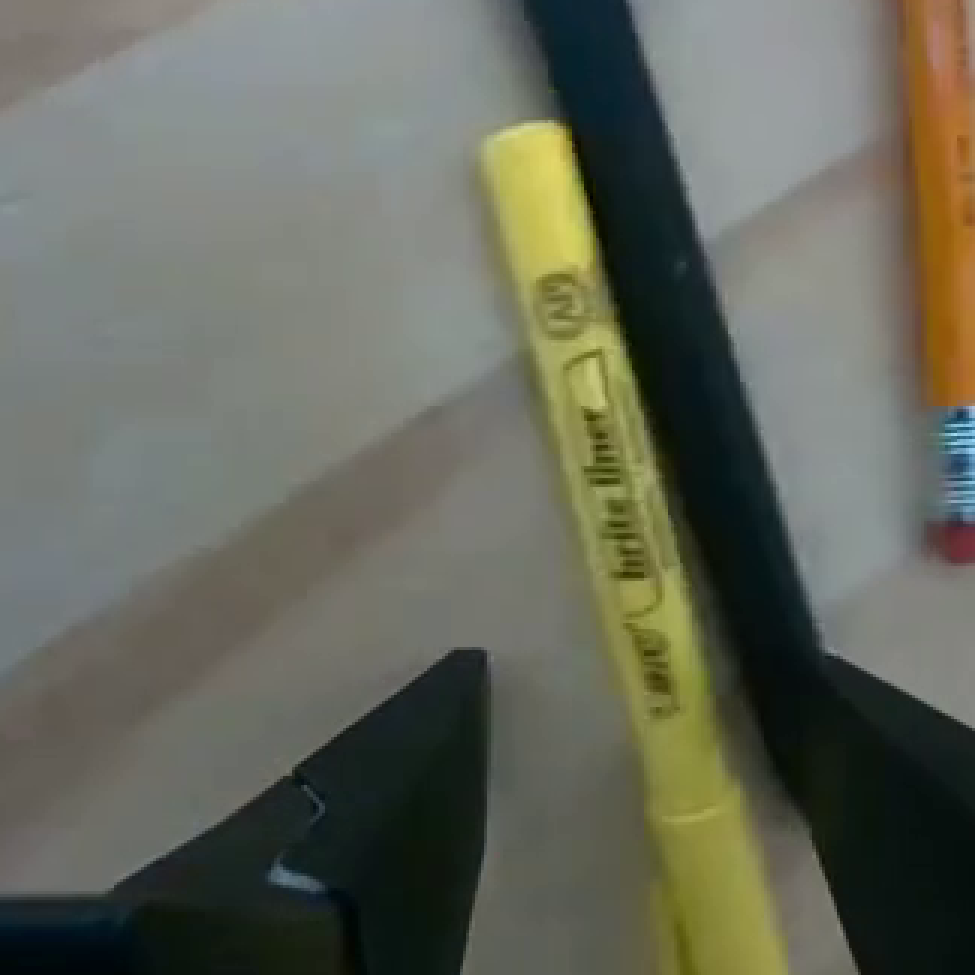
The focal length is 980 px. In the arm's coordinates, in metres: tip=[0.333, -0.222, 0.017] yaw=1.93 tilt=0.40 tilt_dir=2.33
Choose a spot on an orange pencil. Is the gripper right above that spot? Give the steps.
Orange pencil: pixel (940, 58)
Where the gripper would land: (637, 689)
Error right in the picture ≈ 0.038 m
Error up in the picture ≈ 0.071 m
Picture right, in the arm's axes = (cos(yaw), sin(yaw)) = (cos(1.93), sin(1.93)) = (-0.352, 0.936)
Picture up, in the arm's axes = (-sin(yaw), cos(yaw)) = (-0.936, -0.352)
Move = error right × picture right + error up × picture up = 0.038 × (-0.352, 0.936) + 0.071 × (-0.936, -0.352) = (-0.080, 0.011) m
Goal = tip + move = (0.333, -0.222) + (-0.080, 0.011) = (0.253, -0.211) m
Distance to move = √((-0.080)² + 0.011²) = 0.081 m
Lined up (within 0.02 m)? 0.081 ≥ 0.02, so no
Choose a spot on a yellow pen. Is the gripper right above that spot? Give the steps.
Yellow pen: pixel (723, 961)
Where the gripper would land: (637, 689)
Error right in the picture ≈ 0.012 m
Error up in the picture ≈ -0.037 m
Picture right, in the arm's axes = (cos(yaw), sin(yaw)) = (cos(1.93), sin(1.93)) = (-0.352, 0.936)
Picture up, in the arm's axes = (-sin(yaw), cos(yaw)) = (-0.936, -0.352)
Move = error right × picture right + error up × picture up = 0.012 × (-0.352, 0.936) + (-0.037) × (-0.936, -0.352) = (0.030, 0.024) m
Goal = tip + move = (0.333, -0.222) + (0.030, 0.024) = (0.363, -0.198) m
Distance to move = √(0.030² + 0.024²) = 0.038 m
Lined up (within 0.02 m)? 0.038 ≥ 0.02, so no
